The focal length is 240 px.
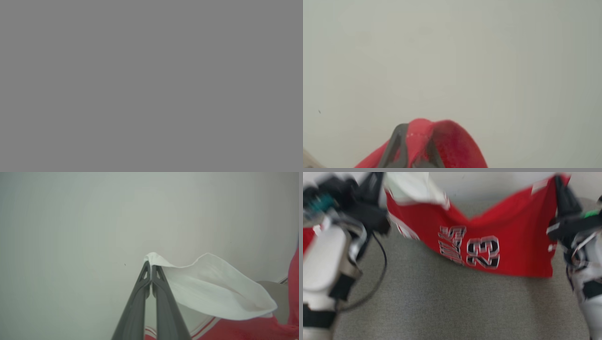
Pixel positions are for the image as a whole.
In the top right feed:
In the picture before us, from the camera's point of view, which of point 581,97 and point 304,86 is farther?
point 304,86

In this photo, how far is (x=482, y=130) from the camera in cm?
45.6

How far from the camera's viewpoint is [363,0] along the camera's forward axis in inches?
18.60

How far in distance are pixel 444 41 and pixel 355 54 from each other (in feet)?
0.60

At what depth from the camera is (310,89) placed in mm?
504

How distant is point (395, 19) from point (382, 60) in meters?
0.08

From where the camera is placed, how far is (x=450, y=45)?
1.498 ft

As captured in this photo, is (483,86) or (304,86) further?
(304,86)

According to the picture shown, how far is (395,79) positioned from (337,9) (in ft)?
0.59

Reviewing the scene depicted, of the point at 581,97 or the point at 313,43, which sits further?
the point at 313,43

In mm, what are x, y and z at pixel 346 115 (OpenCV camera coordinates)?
(-226, 67, 495)

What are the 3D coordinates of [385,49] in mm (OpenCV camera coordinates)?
(-130, -66, 474)

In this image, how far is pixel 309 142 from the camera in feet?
1.68

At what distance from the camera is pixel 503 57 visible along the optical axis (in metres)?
0.45

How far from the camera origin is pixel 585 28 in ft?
1.40

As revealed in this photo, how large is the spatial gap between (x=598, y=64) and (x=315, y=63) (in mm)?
526

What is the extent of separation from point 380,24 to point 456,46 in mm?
153

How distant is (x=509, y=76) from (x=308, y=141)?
46.0cm

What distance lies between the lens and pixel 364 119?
48.9cm

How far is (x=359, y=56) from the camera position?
0.48 meters

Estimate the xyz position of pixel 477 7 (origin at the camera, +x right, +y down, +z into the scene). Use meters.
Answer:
(0.040, -0.127, 0.446)
